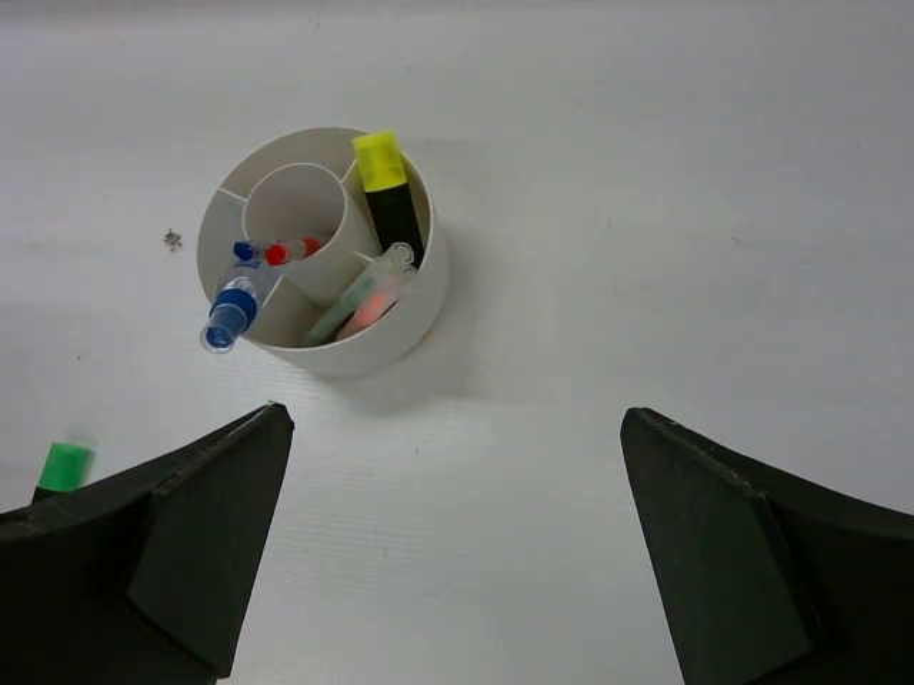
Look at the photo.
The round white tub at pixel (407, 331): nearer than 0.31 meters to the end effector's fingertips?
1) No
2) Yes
2)
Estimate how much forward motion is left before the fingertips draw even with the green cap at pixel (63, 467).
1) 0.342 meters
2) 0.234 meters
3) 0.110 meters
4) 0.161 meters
3)
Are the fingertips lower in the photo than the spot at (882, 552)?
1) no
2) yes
1)
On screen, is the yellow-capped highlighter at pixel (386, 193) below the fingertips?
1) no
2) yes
1)
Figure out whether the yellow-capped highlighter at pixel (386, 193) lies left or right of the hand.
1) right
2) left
2)
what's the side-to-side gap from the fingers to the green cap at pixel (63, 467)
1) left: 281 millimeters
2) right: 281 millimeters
1)
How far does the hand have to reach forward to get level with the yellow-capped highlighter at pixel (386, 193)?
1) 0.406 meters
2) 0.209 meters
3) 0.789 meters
2)
